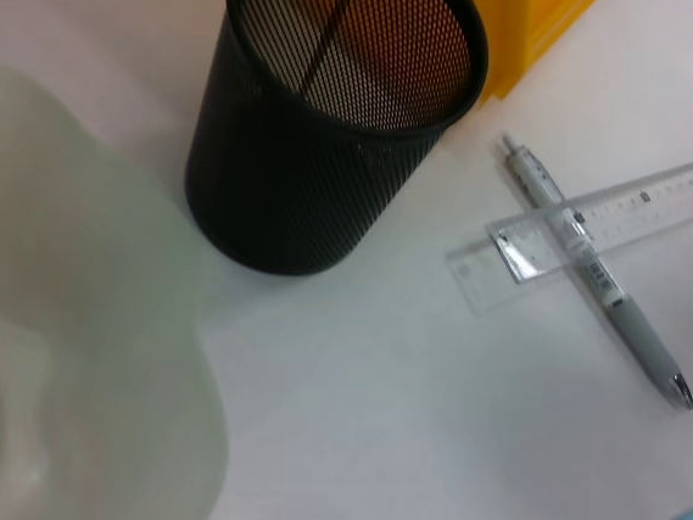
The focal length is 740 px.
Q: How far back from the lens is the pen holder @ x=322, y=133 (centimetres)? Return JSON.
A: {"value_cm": 21}
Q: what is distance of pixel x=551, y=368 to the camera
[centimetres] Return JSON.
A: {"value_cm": 32}
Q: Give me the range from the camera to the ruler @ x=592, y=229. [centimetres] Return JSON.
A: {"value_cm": 35}
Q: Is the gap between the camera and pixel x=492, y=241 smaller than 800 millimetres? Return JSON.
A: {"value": true}
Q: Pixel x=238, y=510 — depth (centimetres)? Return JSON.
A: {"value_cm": 26}
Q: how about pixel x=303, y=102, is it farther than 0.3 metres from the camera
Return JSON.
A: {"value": false}
